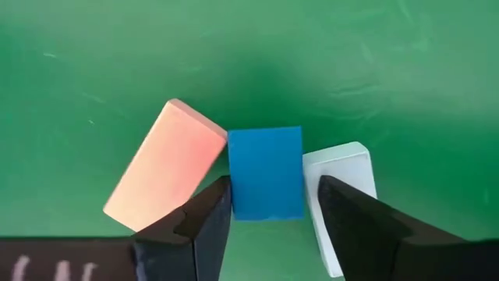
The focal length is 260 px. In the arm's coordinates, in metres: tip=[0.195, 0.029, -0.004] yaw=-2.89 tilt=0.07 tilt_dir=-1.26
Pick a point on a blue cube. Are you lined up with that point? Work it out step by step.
Blue cube: pixel (266, 151)
Going straight down, the gripper lands at: (274, 186)
Offset right in the image ≈ -0.005 m
Offset up in the image ≈ 0.020 m
Image right, in the arm's axes = (cos(yaw), sin(yaw)) = (cos(-2.89), sin(-2.89)) = (-0.969, -0.249)
Image up, in the arm's axes = (-sin(yaw), cos(yaw)) = (0.249, -0.969)
Move = offset right × image right + offset up × image up = -0.005 × (-0.969, -0.249) + 0.020 × (0.249, -0.969) = (0.010, -0.018) m
Target = tip + move = (0.195, 0.029) + (0.010, -0.018) = (0.205, 0.011) m
Distance to move = √(0.010² + (-0.018)²) = 0.021 m
Lined up (within 0.02 m)? 0.021 ≥ 0.02, so no
